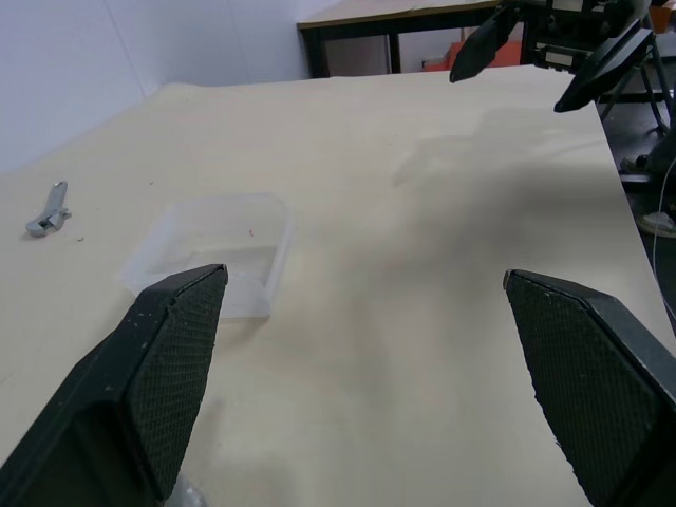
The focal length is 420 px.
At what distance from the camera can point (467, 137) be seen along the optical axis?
0.465 m

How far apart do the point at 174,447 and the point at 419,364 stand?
0.171 metres

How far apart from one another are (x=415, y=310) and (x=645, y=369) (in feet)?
0.653

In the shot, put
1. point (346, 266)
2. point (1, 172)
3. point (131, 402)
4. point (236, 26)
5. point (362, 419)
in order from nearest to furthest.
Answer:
1. point (131, 402)
2. point (362, 419)
3. point (346, 266)
4. point (1, 172)
5. point (236, 26)

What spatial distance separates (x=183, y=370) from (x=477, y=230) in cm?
28.0

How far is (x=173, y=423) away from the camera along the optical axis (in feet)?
0.233

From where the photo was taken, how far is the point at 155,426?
6.5 cm

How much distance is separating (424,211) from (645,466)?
11.91 inches

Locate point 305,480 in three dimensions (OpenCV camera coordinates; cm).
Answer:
(-1.5, 10.1, 18.5)

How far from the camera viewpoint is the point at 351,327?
0.842 ft

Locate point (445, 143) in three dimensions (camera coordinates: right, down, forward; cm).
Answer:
(12.0, -12.6, 46.5)

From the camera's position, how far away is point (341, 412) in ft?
0.689

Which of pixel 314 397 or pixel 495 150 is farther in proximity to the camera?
pixel 495 150

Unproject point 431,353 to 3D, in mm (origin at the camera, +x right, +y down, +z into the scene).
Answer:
(51, 54, 230)

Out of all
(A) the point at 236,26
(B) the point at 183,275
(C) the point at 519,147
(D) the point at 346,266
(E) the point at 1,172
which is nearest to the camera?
(B) the point at 183,275

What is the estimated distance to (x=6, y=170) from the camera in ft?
1.930

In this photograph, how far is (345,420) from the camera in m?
0.206

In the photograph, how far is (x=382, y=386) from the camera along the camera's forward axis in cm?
21.8

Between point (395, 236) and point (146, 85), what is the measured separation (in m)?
0.693

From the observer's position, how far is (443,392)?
0.209m

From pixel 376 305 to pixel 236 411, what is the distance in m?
0.105

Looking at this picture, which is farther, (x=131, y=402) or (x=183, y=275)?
(x=183, y=275)

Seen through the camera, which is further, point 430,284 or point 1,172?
point 1,172
